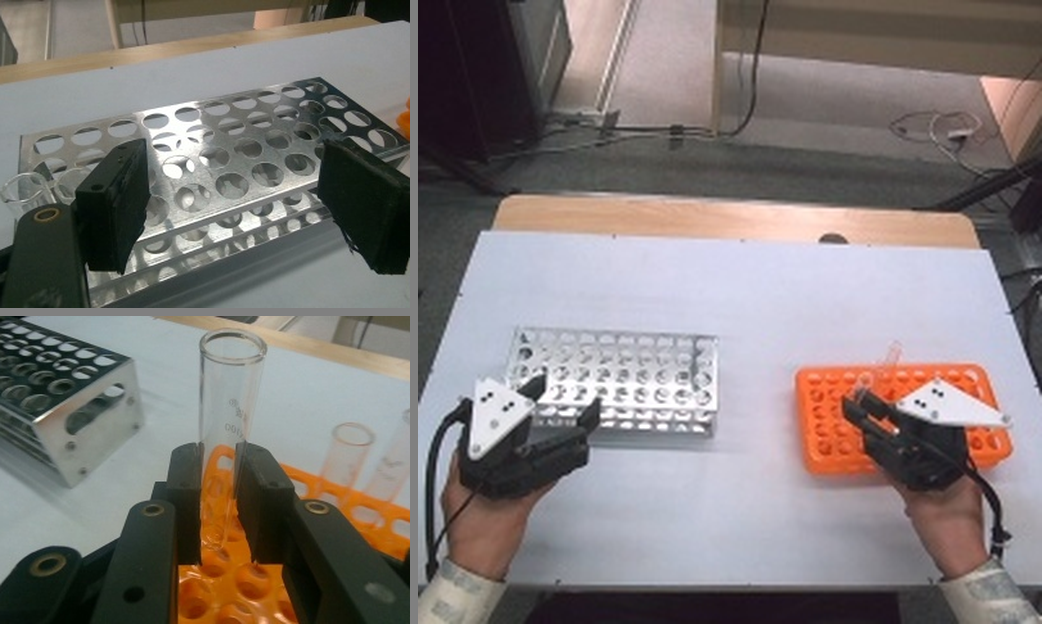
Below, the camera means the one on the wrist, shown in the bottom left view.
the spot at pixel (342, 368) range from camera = 36.0 centimetres.
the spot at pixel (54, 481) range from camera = 24.3 centimetres.
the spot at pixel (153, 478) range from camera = 24.5 centimetres.
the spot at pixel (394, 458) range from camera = 12.9 centimetres.
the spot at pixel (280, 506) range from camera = 7.7 centimetres.
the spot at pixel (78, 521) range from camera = 21.7 centimetres.
